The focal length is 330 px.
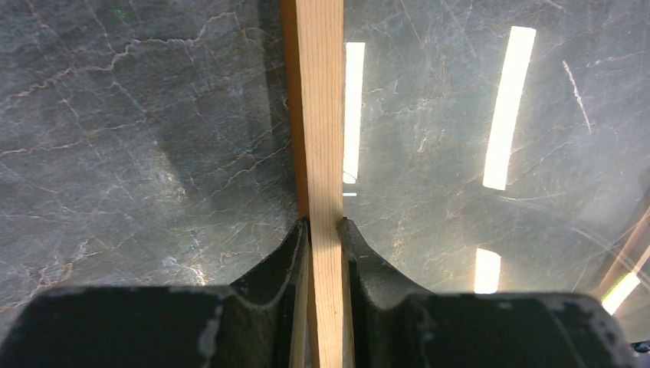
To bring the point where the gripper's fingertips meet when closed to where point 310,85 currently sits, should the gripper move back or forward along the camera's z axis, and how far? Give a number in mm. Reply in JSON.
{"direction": "back", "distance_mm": 36}

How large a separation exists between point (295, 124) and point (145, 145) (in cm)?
5.4

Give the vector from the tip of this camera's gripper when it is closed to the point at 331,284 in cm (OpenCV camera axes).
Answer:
(0.3, 3.1, 1.7)

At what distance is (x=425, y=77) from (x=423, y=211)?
0.258ft

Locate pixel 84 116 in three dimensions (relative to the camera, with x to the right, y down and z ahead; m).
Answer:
(-0.080, -0.023, 0.107)

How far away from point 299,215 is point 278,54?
0.073m

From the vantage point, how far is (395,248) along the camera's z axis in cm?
20.0

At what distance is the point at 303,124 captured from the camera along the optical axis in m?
0.118

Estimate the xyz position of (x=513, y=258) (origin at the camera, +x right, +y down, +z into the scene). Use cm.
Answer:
(14.4, 5.8, 26.0)

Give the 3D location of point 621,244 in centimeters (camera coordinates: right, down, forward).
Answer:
(28.8, 5.8, 32.6)

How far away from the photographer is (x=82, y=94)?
0.340 feet

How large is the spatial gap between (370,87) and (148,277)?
5.04 inches

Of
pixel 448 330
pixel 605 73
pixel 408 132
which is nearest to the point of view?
pixel 448 330

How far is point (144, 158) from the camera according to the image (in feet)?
0.395

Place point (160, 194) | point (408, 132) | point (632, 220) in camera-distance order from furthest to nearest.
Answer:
1. point (632, 220)
2. point (408, 132)
3. point (160, 194)

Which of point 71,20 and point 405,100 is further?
point 405,100

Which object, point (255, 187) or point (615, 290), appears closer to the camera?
point (255, 187)

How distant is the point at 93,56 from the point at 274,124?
0.061m

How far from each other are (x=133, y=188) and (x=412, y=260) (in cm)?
16.1

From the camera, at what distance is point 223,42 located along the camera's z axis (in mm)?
111

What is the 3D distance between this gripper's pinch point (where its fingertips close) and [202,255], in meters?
0.058

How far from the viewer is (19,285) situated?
5.01 inches

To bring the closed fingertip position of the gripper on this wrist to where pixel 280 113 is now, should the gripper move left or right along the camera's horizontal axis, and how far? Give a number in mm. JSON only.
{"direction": "left", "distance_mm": 18}

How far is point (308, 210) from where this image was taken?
0.138m

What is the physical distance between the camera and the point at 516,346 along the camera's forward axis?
0.100 ft

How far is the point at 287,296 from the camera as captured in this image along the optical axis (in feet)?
0.230

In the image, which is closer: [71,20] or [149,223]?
[71,20]
